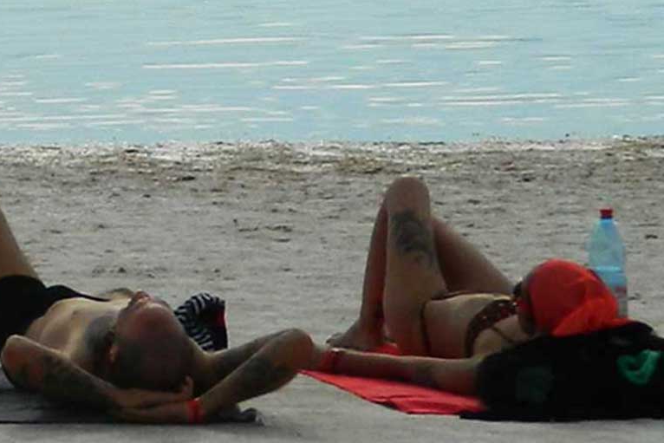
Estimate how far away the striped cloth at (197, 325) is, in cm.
1240.4
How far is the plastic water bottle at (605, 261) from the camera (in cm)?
1304.1
